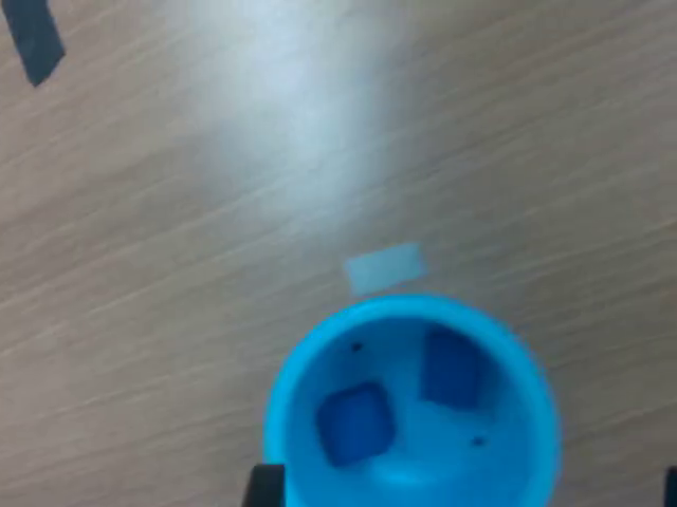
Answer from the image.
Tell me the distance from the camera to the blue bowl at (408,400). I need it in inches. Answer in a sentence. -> That's 11.4 inches.
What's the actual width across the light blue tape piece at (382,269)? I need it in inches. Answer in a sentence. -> It measures about 0.7 inches.
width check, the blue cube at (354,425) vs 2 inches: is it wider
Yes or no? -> No
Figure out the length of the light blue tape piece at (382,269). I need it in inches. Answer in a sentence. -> That's around 1.3 inches.
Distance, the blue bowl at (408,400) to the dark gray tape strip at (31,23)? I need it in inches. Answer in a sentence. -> I get 10.0 inches.
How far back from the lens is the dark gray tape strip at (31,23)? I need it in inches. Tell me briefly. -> 12.5 inches or so.
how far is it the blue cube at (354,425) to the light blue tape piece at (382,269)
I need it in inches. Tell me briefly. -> Around 2.7 inches, point to point.
